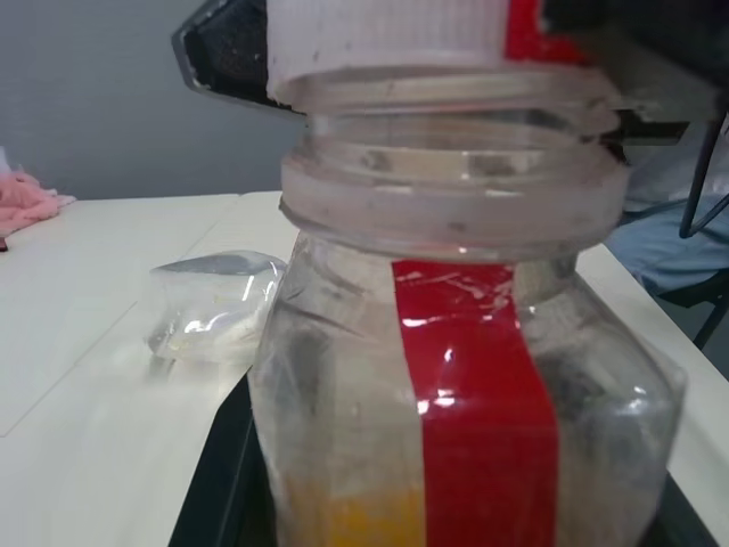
[request] For this image, determine the depth of the point at (68, 192).
1: 1602 mm
2: 373 mm
3: 3317 mm
4: 773 mm
[reply] 4
[request] Work out whether the point at (178, 364) or the point at (123, 418) is the more distant one.
1: the point at (178, 364)
2: the point at (123, 418)
[reply] 1
[request] Tell me the distance between the camera and the point at (179, 340).
1: 275 mm
2: 133 mm
[reply] 1
[request] What distance is the point at (27, 391) from the camera at?
1: 177 mm
2: 287 mm
3: 67 mm
4: 109 mm
[reply] 2
[request] Taking the point at (46, 394) as the closer one, how much farther is the point at (103, 315)?
1: 38 mm
2: 82 mm
[reply] 2
